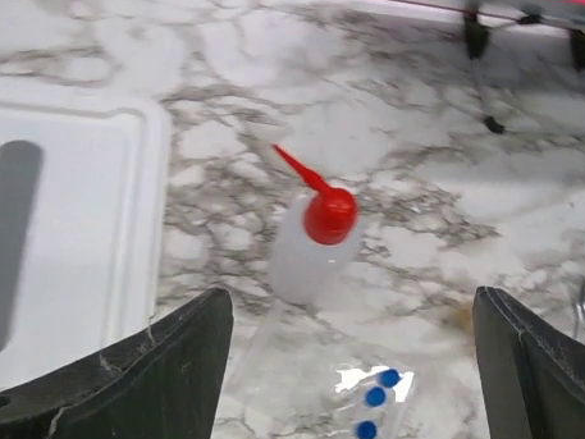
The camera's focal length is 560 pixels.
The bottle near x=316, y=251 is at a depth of 0.379 m.
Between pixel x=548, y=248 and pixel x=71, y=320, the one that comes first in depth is pixel x=71, y=320.
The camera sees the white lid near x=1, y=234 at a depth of 0.445 m.
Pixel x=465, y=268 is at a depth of 0.512 m.
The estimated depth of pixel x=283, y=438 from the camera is 0.430 m.
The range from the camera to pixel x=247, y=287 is 0.473 m.
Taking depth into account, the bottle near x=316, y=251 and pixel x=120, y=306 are 0.161 m apart.
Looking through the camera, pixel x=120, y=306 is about 0.438 m away.
